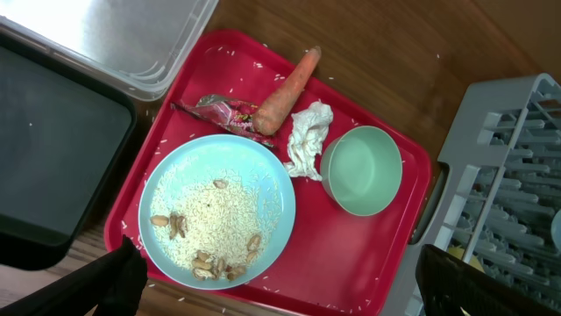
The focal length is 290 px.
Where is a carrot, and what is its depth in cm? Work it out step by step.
Pixel: (273, 111)
Edges: (258, 131), (320, 53)
Size in the image = √((320 − 258)² + (131 − 53)²) = 100 px
Real size ≈ 12.7 cm
Depth = focal length × real size ÷ size in the image = 290 × 12.7 ÷ 100 = 36.8 cm
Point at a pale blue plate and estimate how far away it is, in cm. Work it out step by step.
Pixel: (215, 153)
Edges: (138, 211), (294, 211)
Size in the image = 294 − 138 = 156 px
Real size ≈ 18.4 cm
Depth = focal length × real size ÷ size in the image = 290 × 18.4 ÷ 156 = 34.2 cm
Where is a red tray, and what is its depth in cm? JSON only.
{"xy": [331, 271], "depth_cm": 41.5}
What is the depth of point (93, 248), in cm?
30.9
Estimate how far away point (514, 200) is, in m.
0.457
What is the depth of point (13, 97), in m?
0.277
